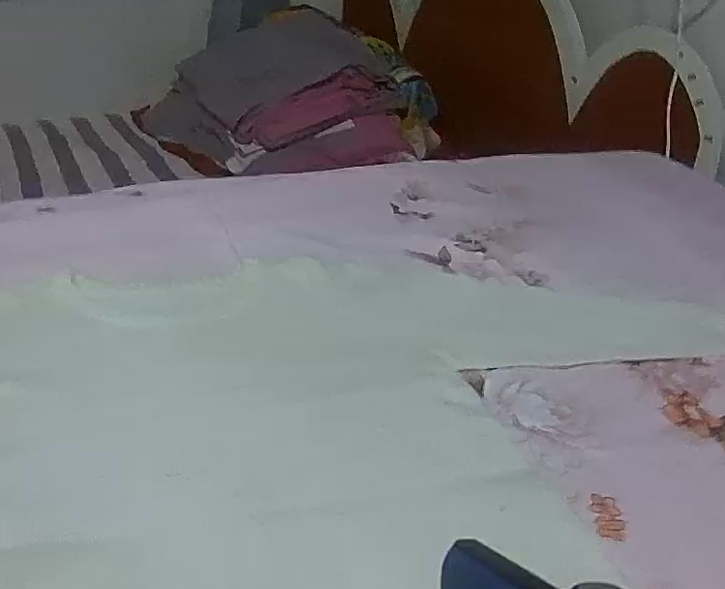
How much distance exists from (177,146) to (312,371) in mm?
1343

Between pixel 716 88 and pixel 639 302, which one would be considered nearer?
pixel 639 302

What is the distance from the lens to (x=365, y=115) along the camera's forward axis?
165.5 cm

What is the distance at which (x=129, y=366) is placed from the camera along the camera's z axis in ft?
1.481

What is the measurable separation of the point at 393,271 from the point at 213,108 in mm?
1211

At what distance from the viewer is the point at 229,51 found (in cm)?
184.3

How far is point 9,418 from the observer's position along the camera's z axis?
0.384 m

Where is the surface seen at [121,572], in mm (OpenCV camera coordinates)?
(-110, 130, 306)

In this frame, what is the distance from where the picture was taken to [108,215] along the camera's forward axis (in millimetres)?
663

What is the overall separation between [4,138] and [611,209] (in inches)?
60.09

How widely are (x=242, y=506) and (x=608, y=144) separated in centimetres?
126.0

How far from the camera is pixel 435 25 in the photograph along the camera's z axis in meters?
1.805

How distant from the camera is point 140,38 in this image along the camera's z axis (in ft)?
6.403

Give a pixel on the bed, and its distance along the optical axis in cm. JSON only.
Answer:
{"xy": [664, 220], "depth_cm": 88.5}

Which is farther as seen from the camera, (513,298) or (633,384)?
(513,298)

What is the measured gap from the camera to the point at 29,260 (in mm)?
563

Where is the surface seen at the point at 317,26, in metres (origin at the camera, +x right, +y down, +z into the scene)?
(-0.095, -0.718, 1.844)

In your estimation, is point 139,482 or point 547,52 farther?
point 547,52
